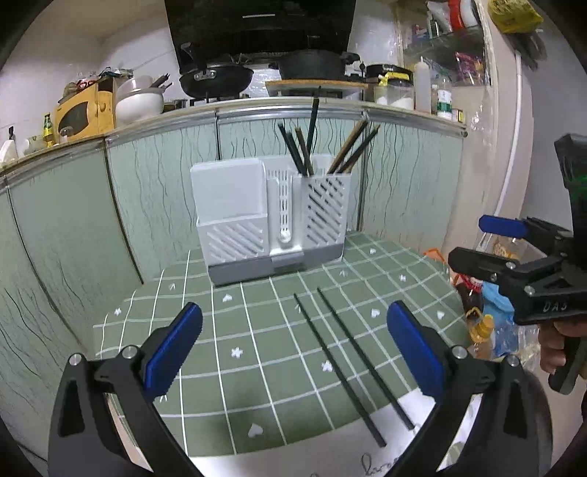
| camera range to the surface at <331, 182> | 32.8 centimeters |
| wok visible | Yes |
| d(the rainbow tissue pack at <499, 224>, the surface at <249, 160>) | Not in the image |
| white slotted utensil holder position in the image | <272, 217> |
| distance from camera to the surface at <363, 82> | 72.6 centimeters |
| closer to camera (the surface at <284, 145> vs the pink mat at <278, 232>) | Pink mat not visible |
